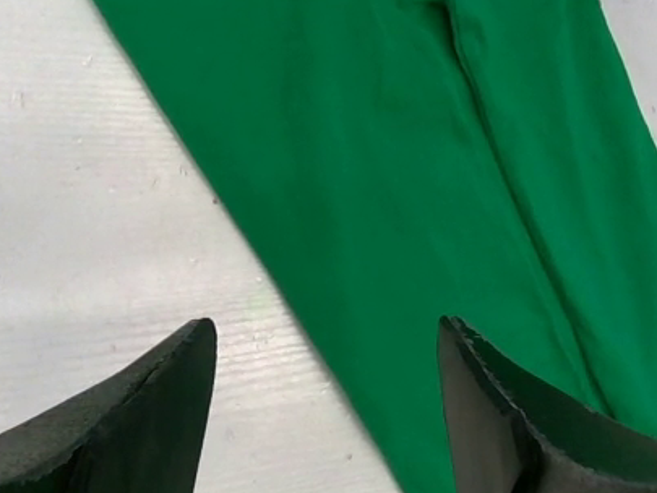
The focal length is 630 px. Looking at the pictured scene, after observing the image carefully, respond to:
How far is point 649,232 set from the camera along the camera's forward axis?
358 mm

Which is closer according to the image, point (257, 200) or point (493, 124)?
point (257, 200)

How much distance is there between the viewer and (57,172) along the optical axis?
24.6 centimetres

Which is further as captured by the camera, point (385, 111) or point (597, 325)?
point (597, 325)

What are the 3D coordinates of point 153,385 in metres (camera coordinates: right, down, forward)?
(-0.028, 0.022, 0.103)

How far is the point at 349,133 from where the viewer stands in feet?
0.933

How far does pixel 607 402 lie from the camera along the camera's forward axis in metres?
0.360

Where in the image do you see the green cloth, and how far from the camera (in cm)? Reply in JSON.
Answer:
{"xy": [450, 88], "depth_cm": 29.9}

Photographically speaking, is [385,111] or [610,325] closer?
[385,111]

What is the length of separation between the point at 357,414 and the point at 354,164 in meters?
0.119

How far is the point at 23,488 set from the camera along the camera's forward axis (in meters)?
0.063

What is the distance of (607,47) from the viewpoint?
1.085ft

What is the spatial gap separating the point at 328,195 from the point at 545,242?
0.403 feet

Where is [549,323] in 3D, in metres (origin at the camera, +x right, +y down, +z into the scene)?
(0.118, 0.041, 0.335)

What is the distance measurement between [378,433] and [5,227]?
186mm

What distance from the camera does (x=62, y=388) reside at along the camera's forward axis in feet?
0.835

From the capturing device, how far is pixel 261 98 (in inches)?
10.57

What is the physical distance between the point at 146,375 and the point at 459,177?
8.96 inches
